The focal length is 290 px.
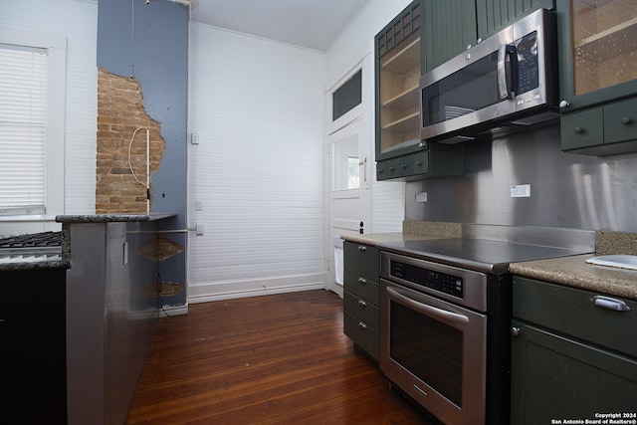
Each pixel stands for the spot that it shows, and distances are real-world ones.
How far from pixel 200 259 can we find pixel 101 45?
2.49 m

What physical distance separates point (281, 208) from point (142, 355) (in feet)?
7.68

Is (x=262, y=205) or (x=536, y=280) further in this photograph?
(x=262, y=205)

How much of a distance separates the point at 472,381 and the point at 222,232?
10.3ft

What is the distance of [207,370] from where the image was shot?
2072 millimetres

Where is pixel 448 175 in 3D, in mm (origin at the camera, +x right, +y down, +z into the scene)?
(964, -273, 2170)

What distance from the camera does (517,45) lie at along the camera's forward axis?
4.63 feet

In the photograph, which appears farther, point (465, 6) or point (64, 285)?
point (465, 6)

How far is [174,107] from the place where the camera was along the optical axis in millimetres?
3230

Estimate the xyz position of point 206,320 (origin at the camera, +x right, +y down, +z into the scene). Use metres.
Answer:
(-1.15, 1.12, 3.01)

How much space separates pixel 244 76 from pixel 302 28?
946 mm

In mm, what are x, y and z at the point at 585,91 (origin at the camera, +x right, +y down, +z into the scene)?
(1111, -505, 1216)

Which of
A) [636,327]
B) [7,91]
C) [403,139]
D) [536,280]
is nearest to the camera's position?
[636,327]

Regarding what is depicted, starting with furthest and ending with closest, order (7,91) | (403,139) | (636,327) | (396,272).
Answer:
(7,91)
(403,139)
(396,272)
(636,327)

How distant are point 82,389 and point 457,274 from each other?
5.32 feet

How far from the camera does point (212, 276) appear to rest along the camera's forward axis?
144 inches

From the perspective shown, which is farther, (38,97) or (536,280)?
(38,97)

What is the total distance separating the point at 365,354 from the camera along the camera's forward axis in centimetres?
223

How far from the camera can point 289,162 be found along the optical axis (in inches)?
160

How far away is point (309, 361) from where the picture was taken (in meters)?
2.18

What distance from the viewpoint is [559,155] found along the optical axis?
1590 mm

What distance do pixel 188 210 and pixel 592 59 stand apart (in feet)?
11.9

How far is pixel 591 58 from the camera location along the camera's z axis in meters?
1.24
